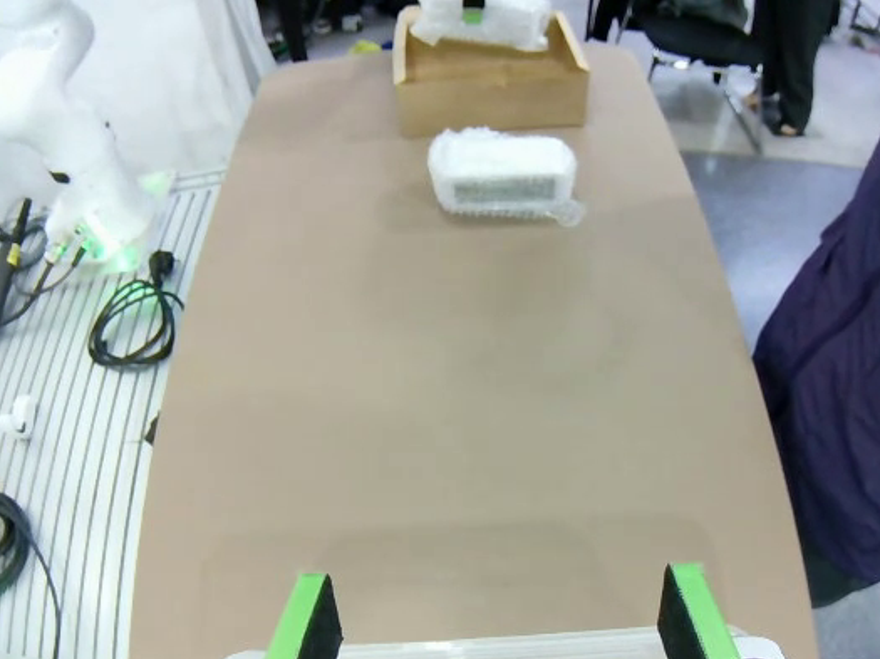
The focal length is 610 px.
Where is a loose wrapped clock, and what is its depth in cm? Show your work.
Position in the image: (502, 175)
Opposite edges: (428, 167), (575, 181)
Span in the image = √((575 - 428)² + (181 - 167)²) = 148 px
Physical span ≈ 15.5 cm
Depth = focal length × physical span / span in the image = 610 × 15.5 / 148 = 63.9 cm
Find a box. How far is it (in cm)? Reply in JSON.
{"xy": [490, 81], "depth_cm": 67.4}
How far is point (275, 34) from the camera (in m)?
2.368
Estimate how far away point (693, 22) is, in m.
1.848
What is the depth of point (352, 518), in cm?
50.8
